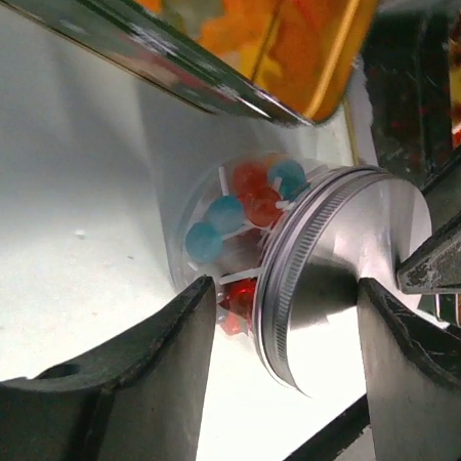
1. What's the spacing between the jaw tips and the round silver lid seen at (x=355, y=226)? No need to be exact. Answer in a sentence.
The distance separating the round silver lid seen at (x=355, y=226) from the fingertips is 31 mm.
2. how far is the hand from the jar seen at (x=298, y=226) at the finger tips
No need to be exact. Answer in a sentence.
The separation between the fingertips and the jar seen at (x=298, y=226) measures 27 mm.
